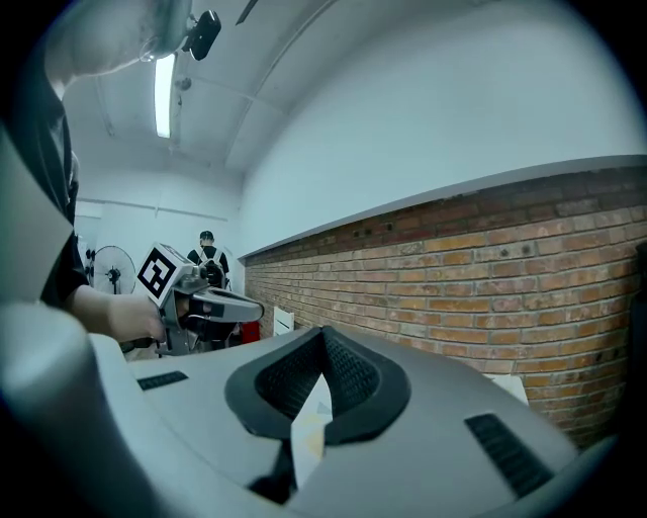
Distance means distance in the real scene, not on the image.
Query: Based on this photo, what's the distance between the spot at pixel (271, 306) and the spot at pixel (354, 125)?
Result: 171.9 centimeters.
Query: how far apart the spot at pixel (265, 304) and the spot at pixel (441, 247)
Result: 177.7 centimeters.
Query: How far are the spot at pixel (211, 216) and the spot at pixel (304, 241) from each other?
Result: 216.1 centimeters.
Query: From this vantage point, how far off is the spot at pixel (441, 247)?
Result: 50.9 centimeters.
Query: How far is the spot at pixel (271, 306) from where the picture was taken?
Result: 157.7 centimeters.
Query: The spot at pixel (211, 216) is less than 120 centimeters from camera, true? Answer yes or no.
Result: No.
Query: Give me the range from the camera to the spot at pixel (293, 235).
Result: 103.4 centimeters.
